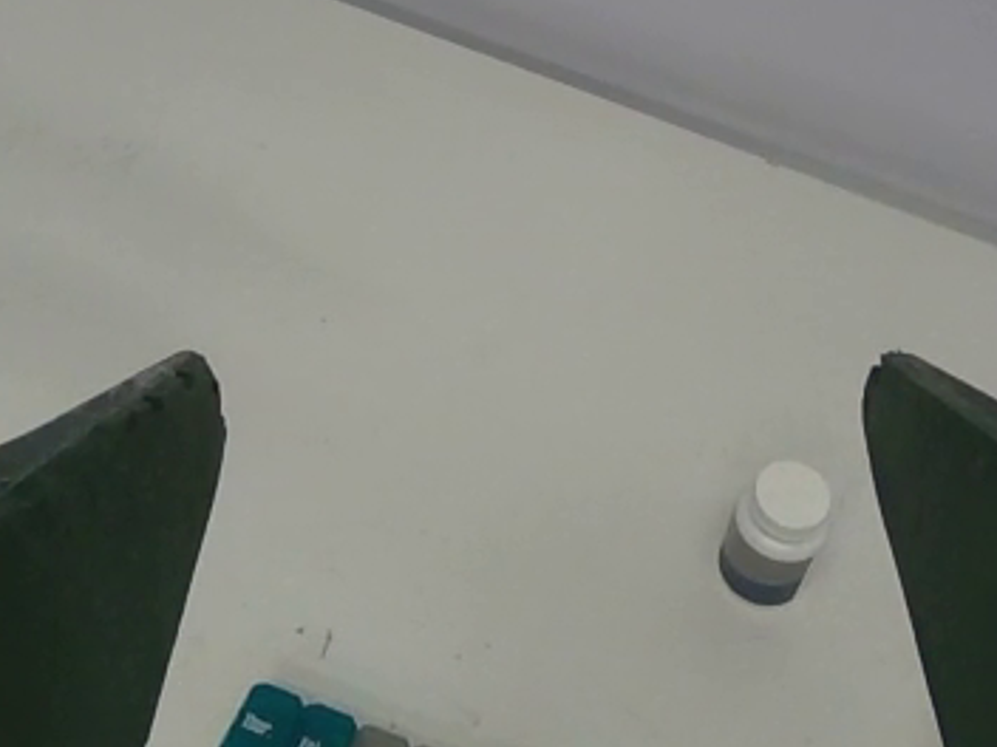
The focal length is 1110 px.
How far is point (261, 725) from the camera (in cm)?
53.2
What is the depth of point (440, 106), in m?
0.869
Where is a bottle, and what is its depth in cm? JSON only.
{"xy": [774, 536], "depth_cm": 55.6}
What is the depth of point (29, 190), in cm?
79.2
